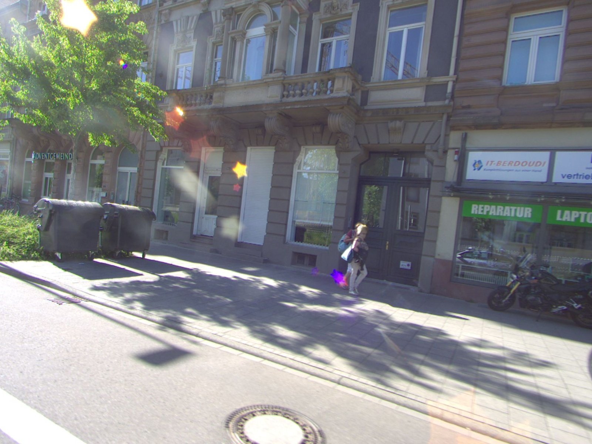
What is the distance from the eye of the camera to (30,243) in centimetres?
852

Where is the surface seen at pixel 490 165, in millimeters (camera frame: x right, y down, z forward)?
(4754, -1336, 9340)

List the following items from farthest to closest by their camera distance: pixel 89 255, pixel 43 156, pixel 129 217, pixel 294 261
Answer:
pixel 43 156 > pixel 294 261 > pixel 129 217 > pixel 89 255

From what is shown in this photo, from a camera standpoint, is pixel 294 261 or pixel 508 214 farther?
pixel 294 261

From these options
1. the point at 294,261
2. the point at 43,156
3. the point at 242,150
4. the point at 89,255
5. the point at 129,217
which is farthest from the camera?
the point at 43,156

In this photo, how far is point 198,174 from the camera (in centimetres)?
1408

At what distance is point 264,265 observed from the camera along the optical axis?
11.6 metres

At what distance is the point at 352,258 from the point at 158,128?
769 cm

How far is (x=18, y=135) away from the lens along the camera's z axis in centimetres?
1898

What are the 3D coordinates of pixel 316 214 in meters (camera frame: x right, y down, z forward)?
(0.65, -0.24, 11.96)

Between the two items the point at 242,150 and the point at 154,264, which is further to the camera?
the point at 242,150

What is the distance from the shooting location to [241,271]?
32.8ft

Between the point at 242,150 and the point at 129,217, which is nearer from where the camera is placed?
the point at 129,217

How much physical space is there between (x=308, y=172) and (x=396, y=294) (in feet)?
16.4

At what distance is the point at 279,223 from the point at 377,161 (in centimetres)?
425

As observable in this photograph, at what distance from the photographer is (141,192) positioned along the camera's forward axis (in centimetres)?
1557

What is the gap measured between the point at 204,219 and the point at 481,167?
965cm

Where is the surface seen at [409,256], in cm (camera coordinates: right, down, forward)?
(331, 99, 1092)

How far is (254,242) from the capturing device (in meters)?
13.0

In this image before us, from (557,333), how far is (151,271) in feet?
27.9

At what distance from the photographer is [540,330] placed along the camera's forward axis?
23.1 feet

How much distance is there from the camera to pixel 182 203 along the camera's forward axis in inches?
563

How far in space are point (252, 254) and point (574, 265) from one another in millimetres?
8744
